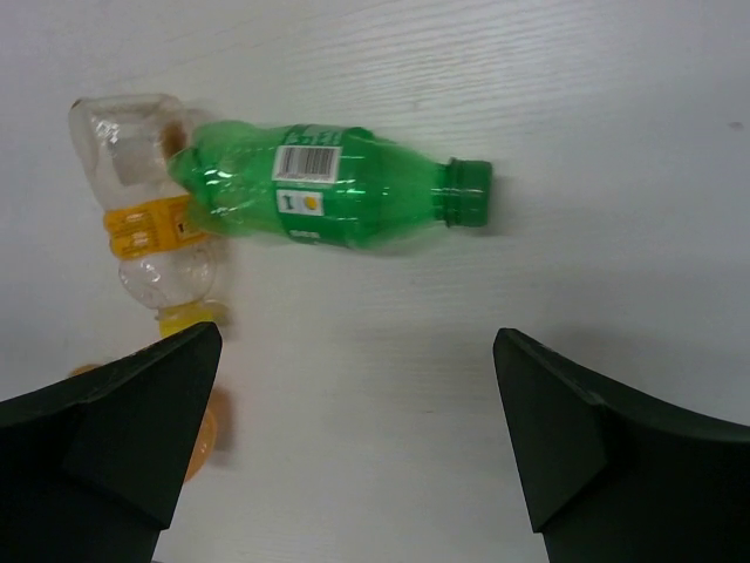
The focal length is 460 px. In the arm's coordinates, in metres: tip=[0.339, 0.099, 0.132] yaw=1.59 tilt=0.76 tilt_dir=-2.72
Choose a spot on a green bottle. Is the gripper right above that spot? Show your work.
Green bottle: pixel (340, 187)
Where the gripper would land: (438, 279)
Error right in the picture ~ -0.031 m
Error up in the picture ~ 0.050 m
Picture right, in the arm's axes = (cos(yaw), sin(yaw)) = (cos(1.59), sin(1.59)) = (-0.019, 1.000)
Picture up, in the arm's axes = (-sin(yaw), cos(yaw)) = (-1.000, -0.019)
Move = error right * picture right + error up * picture up = -0.031 * (-0.019, 1.000) + 0.050 * (-1.000, -0.019) = (-0.049, -0.032) m
Target = tip + move = (0.339, 0.099) + (-0.049, -0.032) = (0.290, 0.067) m
Distance to move = sqrt((-0.049)**2 + (-0.032)**2) = 0.059 m
Lined up (within 0.02 m)? 0.059 >= 0.02, so no
